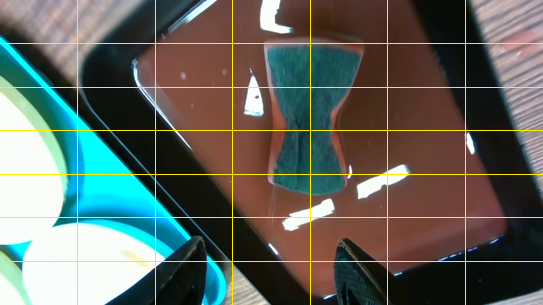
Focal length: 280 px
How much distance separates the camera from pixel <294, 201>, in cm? Somewhere near 21.5 centimeters.
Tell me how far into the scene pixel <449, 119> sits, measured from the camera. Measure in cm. Approximately 17.5 centimeters.
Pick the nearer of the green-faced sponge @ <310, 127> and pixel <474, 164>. The green-faced sponge @ <310, 127>.
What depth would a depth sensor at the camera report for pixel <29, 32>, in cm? 18.5 centimeters or so.
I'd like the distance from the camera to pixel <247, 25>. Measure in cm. I'd say 16.5 centimeters.
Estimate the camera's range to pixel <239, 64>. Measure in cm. About 17.6 centimeters from the camera.
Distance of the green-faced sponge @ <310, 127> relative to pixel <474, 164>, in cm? They're about 12.2 centimeters apart.
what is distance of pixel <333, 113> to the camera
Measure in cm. Depth: 15.3 centimeters.
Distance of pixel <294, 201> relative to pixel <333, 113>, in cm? My estimate is 8.7 centimeters.
